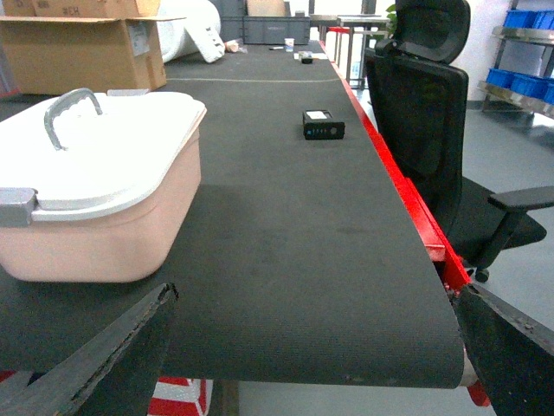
how far is it the point at (379,241) to the black office chair at (432,95)
(in cm)
58.3 cm
Tell me the distance from the camera to the black office chair at (432,95). (in cm)
89.1 cm
What distance is the point at (250,203) from the camera at, in cm?
58.8 cm
distance from camera to the point at (452,90), in cm?
82.1 cm
At what distance from the camera does the point at (195,150) appear, in cm?
54.0 cm
From the camera, how far is the point at (401,292), in cm?
40.8 cm
